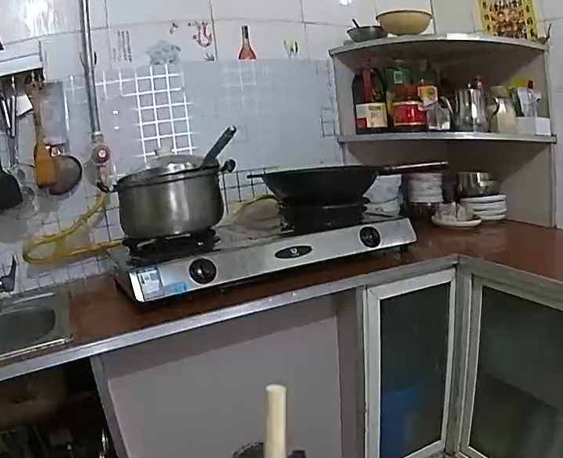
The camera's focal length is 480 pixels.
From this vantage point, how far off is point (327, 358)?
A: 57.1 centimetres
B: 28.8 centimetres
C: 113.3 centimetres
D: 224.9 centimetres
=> C: 113.3 centimetres
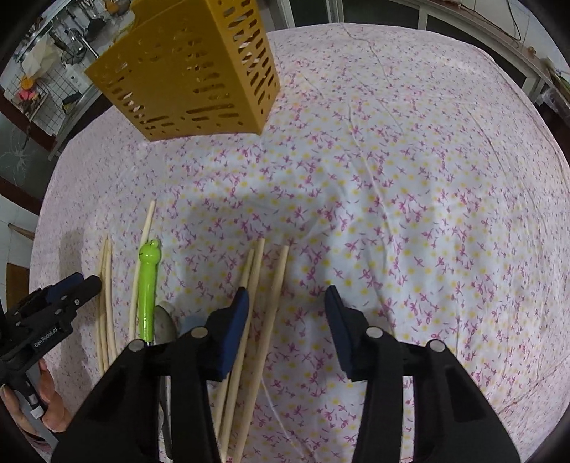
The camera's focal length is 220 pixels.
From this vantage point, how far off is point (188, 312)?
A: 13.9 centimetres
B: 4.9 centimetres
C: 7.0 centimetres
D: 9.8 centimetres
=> A: 13.9 centimetres
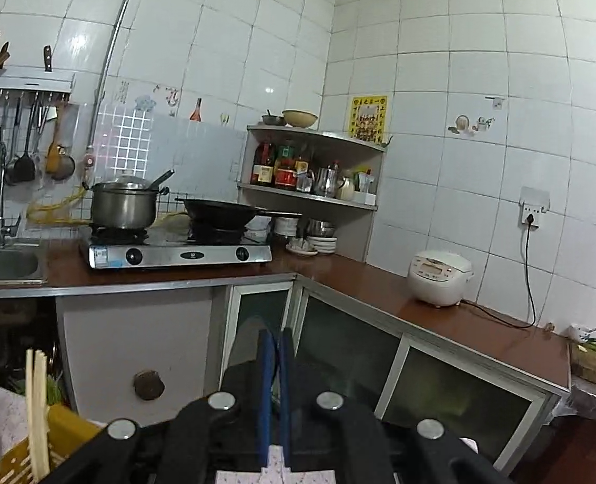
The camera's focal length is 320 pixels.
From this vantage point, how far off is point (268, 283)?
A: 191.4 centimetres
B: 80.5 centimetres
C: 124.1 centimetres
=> C: 124.1 centimetres
